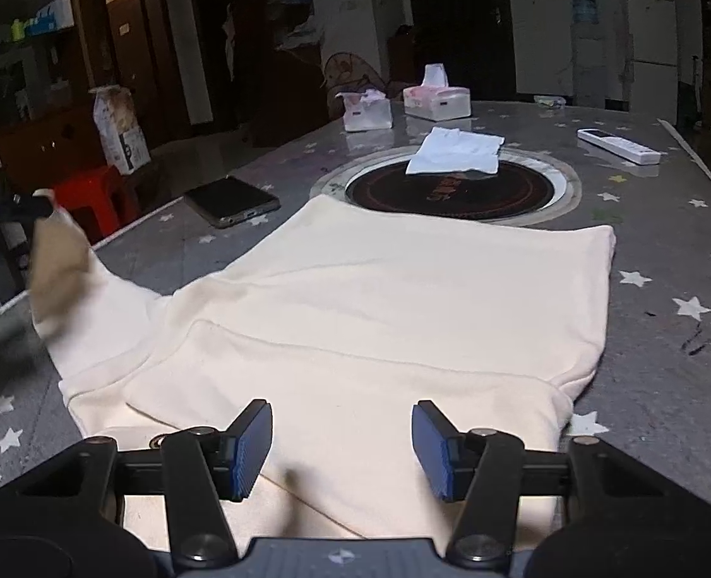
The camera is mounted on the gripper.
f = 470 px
How distant is the surface at 49,29 from the surface at 449,54?
A. 3.8 m
B. 1.2 m
C. 6.7 m
D. 2.1 m
Answer: A
What's the camera's distance to the surface at 228,457?
A. 0.1 m
B. 0.2 m
Answer: A
quick q: the surface at 492,15 under 8 m from the cam?
A. Yes
B. No
Answer: A
Need depth of the surface at 539,0 from the camera.
A. 2.6 m
B. 3.7 m
Answer: B
Can you tell me which is farther away, the surface at 49,29 or the surface at 300,234?
A. the surface at 300,234
B. the surface at 49,29
Answer: B
What is the depth value of the surface at 449,54?
A. 2.3 m
B. 4.3 m
C. 8.0 m
Answer: B
I'm checking: the surface at 504,466 further than 0.2 m from the camera?
A. Yes
B. No
Answer: B
Estimate, in the real 3D scene, the distance from the surface at 300,234 to the surface at 492,15.
A. 4.7 m
B. 8.6 m
Answer: A
